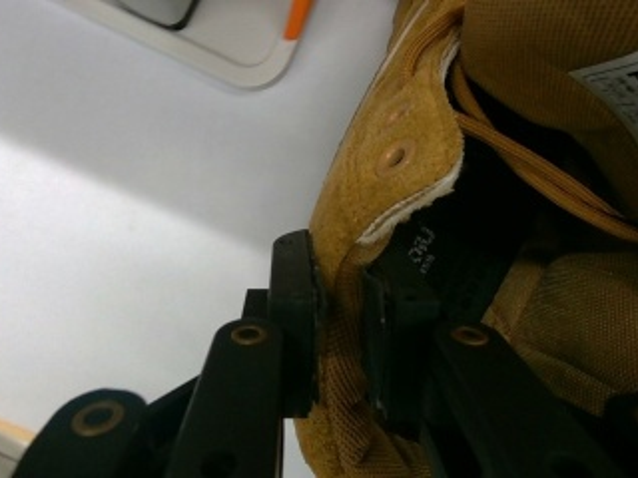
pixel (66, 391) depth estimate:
25.0 centimeters.
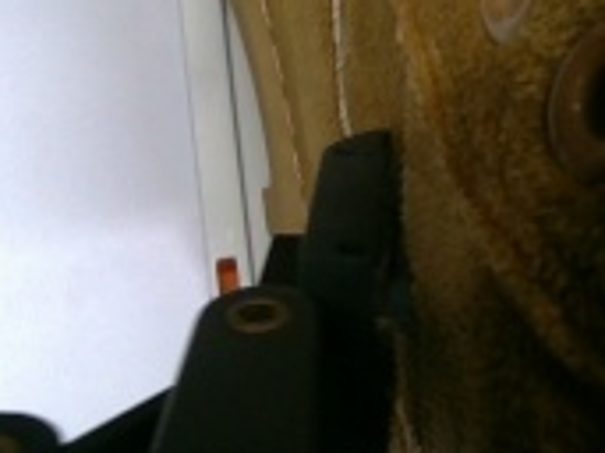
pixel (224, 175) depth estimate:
34.1 centimeters.
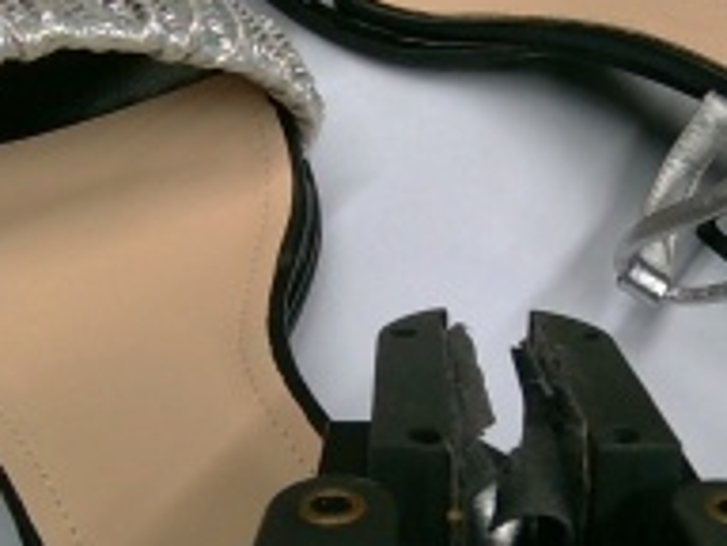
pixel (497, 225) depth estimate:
20.9 centimeters.
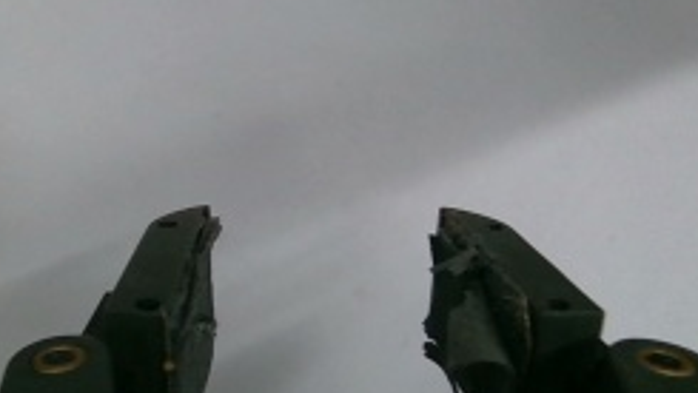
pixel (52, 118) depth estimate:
14.3 centimeters.
